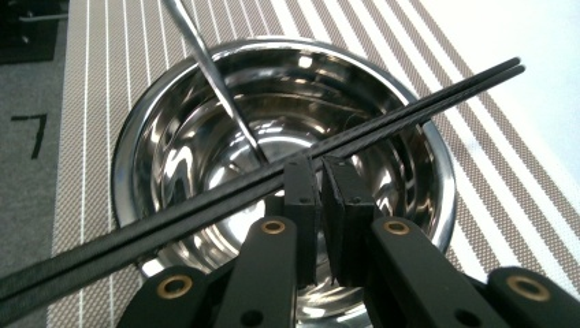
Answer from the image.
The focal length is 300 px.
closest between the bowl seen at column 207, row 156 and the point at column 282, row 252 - the point at column 282, row 252
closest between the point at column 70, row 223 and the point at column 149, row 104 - the point at column 149, row 104
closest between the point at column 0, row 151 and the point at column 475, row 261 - the point at column 475, row 261
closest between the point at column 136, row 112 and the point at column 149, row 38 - the point at column 136, row 112
